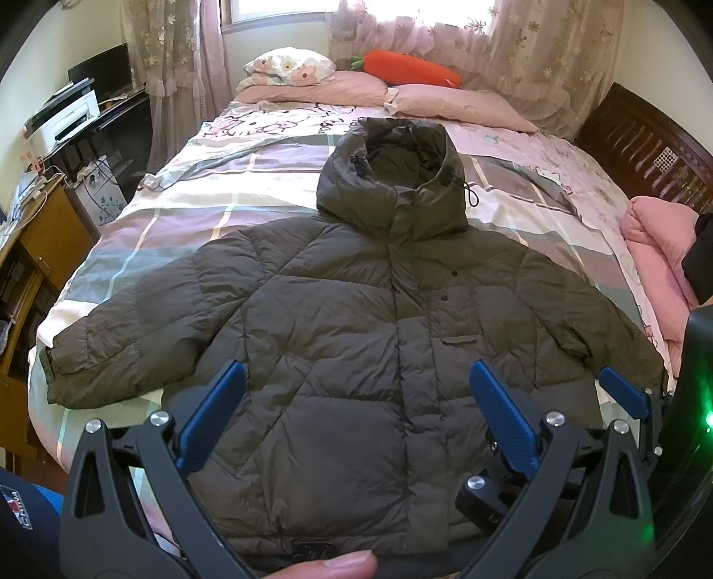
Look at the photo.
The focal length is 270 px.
Question: Does the spot at pixel (361, 194) appear deeper in the image than the spot at pixel (432, 399)?
Answer: Yep.

Question: Would the spot at pixel (251, 114) be more than 200 centimeters from the camera in this shot?
Answer: Nope.

Question: What's the depth of the spot at pixel (246, 195) in this frame? Tell me briefly.
Answer: The depth of the spot at pixel (246, 195) is 57.3 centimeters.

Question: Depth estimate for the spot at pixel (404, 452), please. Tell me briefly.
Answer: From the lens, the spot at pixel (404, 452) is about 27.9 centimeters away.

Question: How far does the camera sit from the spot at pixel (121, 310)? Tell me briefly.
Answer: The z-distance from the camera to the spot at pixel (121, 310) is 33.9 centimeters.

Question: depth from camera for the spot at pixel (347, 323)
Tell me briefly.
Answer: Along the camera's viewing axis, the spot at pixel (347, 323) is 38.6 centimeters out.

